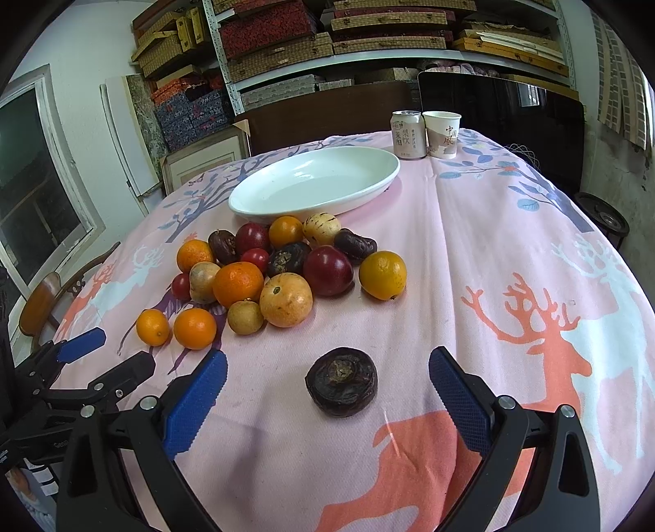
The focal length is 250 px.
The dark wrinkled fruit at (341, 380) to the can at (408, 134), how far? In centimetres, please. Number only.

42.1

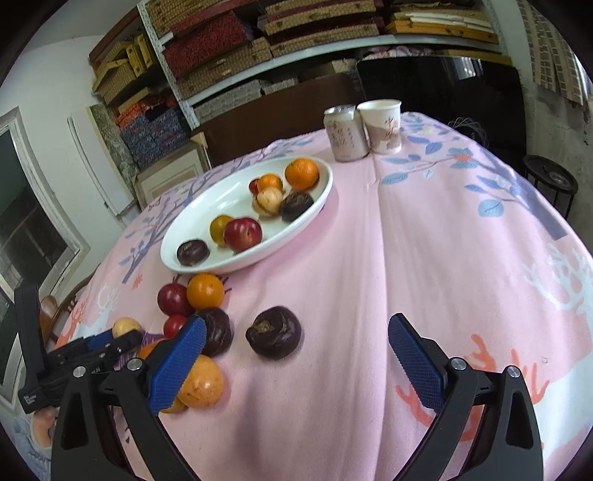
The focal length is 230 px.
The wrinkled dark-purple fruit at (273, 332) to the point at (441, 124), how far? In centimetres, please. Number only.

49.6

